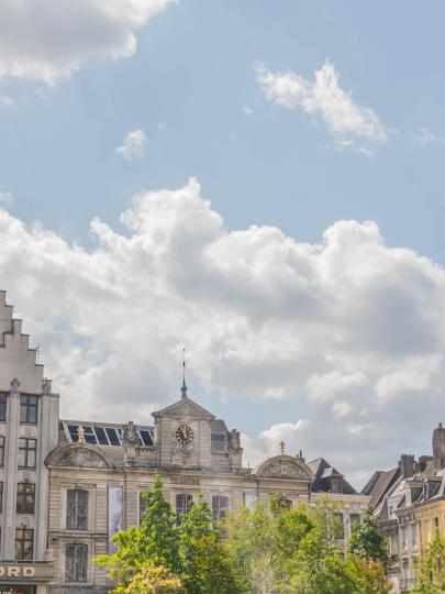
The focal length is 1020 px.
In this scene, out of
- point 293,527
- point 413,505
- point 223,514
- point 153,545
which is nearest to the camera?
point 153,545

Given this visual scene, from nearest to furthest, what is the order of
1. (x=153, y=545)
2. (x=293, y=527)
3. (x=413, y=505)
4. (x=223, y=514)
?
(x=153, y=545) < (x=293, y=527) < (x=223, y=514) < (x=413, y=505)

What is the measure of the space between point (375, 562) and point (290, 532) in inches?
726

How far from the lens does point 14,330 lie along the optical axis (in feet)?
209

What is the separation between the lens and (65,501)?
6254cm

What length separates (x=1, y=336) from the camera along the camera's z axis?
63257 mm

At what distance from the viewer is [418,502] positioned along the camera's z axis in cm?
7940

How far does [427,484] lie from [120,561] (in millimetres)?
41664

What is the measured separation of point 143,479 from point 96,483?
124 inches

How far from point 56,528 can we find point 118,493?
452 cm

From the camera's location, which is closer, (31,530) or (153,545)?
(153,545)

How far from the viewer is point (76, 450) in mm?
63564

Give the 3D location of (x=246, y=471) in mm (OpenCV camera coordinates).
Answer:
(1618, 11692, 67947)

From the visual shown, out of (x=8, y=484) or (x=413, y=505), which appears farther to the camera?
(x=413, y=505)

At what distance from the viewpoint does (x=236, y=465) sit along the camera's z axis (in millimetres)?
67803

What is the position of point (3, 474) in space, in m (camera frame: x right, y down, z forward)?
(-13.27, 10.78, 60.84)

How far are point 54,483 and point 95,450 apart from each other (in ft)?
11.2

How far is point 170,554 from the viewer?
138 ft

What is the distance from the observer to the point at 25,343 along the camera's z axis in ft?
210

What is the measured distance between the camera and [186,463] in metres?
66.0

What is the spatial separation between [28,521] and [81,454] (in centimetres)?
550

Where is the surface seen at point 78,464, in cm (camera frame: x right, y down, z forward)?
(-905, 1055, 6326)

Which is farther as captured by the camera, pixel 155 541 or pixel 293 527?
pixel 293 527
